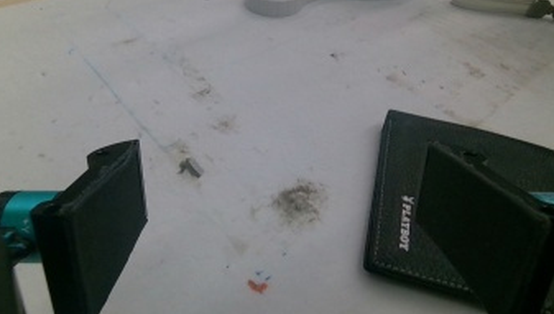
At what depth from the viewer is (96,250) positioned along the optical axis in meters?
0.072

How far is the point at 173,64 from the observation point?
0.281m

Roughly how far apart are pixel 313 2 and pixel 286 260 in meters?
0.295

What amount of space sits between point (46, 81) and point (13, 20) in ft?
0.373

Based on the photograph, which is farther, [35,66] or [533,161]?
[35,66]

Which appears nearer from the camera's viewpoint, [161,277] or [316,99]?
[161,277]

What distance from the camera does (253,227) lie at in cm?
18.7

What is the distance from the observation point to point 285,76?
0.926 ft

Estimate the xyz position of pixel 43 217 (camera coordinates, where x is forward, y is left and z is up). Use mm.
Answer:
(63, 44, -11)

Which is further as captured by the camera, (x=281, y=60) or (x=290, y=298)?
(x=281, y=60)

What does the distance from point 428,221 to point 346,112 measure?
164 millimetres

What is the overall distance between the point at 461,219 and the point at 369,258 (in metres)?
0.087

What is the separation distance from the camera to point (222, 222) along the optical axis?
187 millimetres

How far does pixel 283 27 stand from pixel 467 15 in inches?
7.82

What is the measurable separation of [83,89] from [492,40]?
364 mm

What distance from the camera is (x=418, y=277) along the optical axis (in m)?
0.165

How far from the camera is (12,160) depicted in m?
0.201

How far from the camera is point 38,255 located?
0.071m

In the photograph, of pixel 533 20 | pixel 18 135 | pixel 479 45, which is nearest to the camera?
pixel 18 135

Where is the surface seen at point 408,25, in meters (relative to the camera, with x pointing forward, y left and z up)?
(0.359, -0.128, 0.129)

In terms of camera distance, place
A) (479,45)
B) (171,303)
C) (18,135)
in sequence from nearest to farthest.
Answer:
(171,303)
(18,135)
(479,45)

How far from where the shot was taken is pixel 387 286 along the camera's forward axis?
0.173 metres

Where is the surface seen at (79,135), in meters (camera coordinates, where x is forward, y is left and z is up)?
(0.219, 0.127, 0.014)
